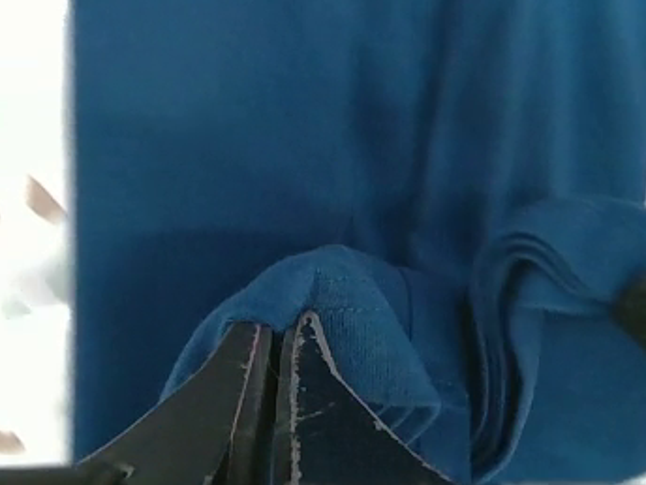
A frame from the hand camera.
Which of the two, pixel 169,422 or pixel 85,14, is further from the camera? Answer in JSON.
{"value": "pixel 85,14"}

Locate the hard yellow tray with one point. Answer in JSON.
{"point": null}

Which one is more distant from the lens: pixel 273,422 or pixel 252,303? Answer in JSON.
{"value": "pixel 252,303"}

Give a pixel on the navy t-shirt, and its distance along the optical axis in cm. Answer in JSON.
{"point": [337, 303], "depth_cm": 15.9}

